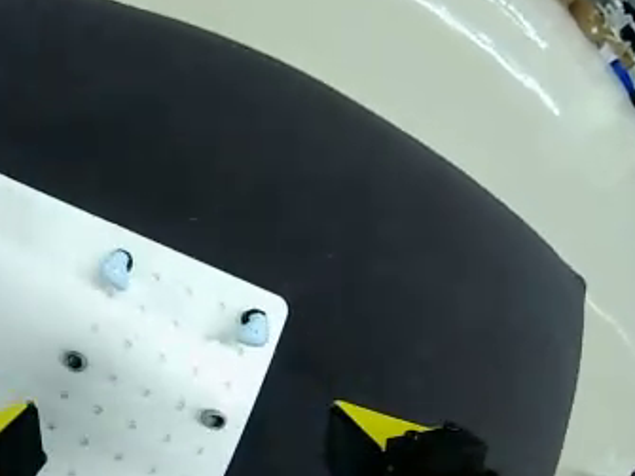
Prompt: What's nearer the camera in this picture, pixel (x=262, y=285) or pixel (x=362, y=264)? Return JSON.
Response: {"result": "pixel (x=262, y=285)"}

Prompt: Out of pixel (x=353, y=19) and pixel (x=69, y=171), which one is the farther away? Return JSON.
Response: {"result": "pixel (x=353, y=19)"}

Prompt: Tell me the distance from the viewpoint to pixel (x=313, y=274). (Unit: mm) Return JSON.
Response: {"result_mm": 258}

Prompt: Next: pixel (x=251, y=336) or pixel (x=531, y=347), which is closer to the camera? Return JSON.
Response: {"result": "pixel (x=251, y=336)"}

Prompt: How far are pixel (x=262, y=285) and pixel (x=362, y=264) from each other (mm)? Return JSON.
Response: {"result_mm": 76}

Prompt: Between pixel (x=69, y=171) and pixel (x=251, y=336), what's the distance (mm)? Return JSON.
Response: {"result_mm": 148}

